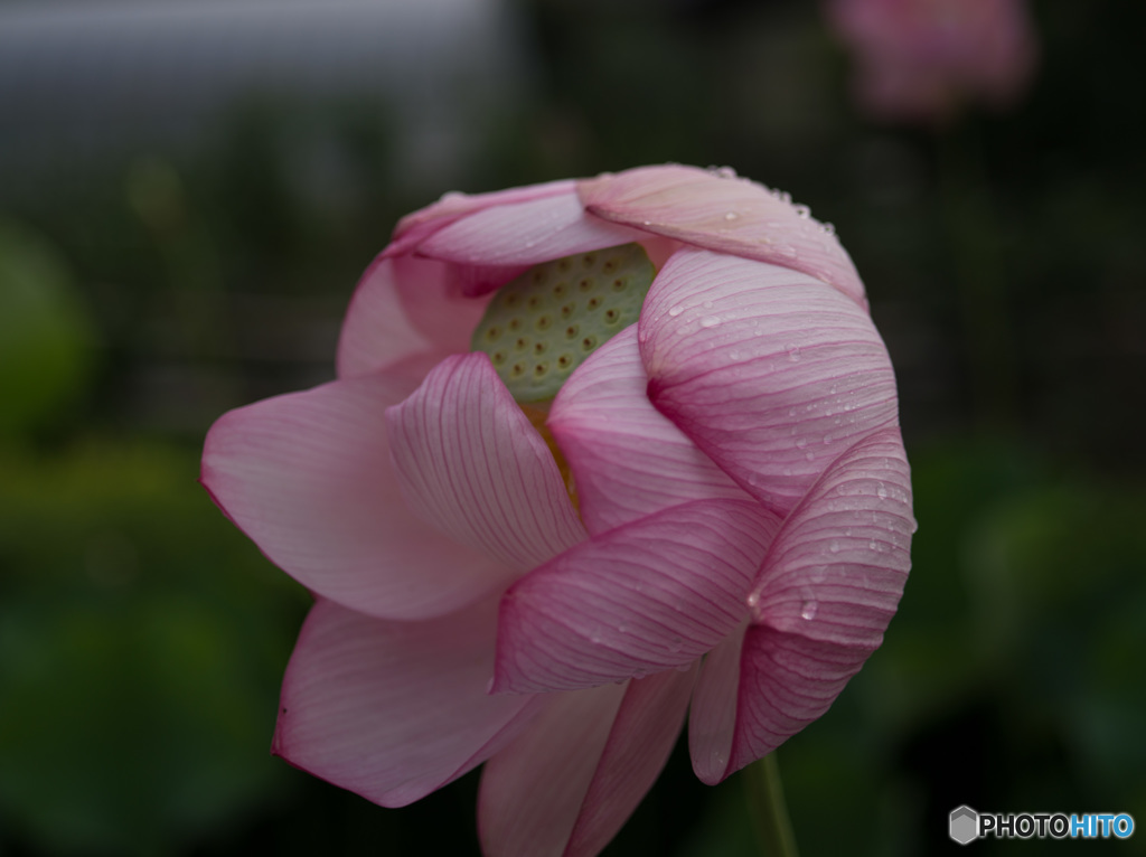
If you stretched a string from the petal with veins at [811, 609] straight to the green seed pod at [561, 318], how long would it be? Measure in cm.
8.6
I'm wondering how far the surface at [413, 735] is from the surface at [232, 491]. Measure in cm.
6.2
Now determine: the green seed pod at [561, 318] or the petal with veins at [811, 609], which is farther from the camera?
green seed pod
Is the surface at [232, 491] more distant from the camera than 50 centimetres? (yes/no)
no
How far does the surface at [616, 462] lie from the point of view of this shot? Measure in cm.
27.3
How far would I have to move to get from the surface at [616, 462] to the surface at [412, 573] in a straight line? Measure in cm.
5.9
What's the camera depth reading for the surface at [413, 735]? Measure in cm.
29.8
